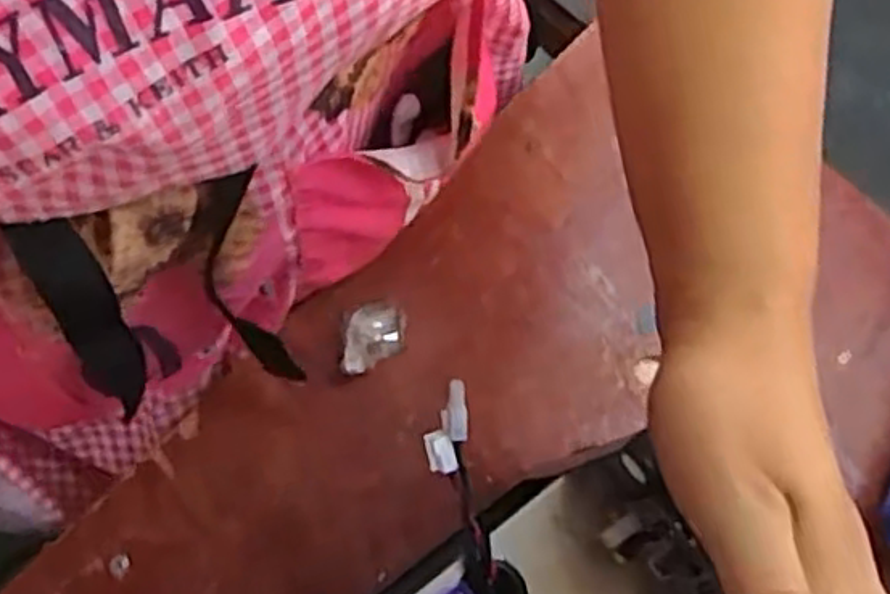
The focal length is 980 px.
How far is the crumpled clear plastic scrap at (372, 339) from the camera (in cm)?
53.3
